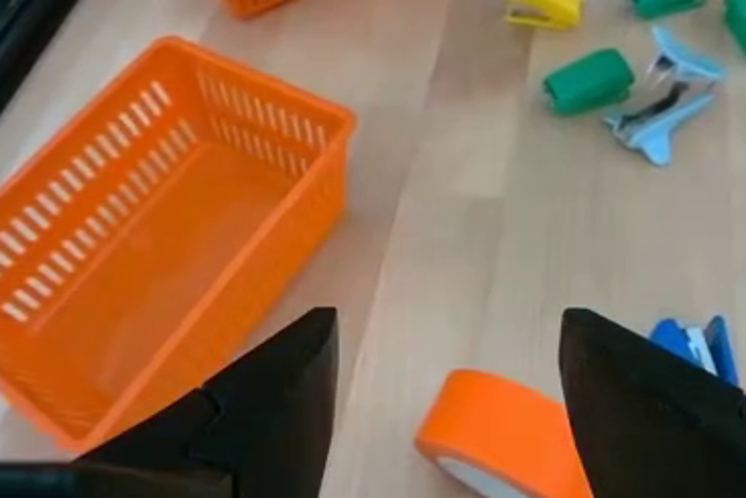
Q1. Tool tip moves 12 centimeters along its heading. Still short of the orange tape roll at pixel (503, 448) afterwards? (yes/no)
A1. No

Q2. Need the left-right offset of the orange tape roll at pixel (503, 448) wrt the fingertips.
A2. 0.9 inches right

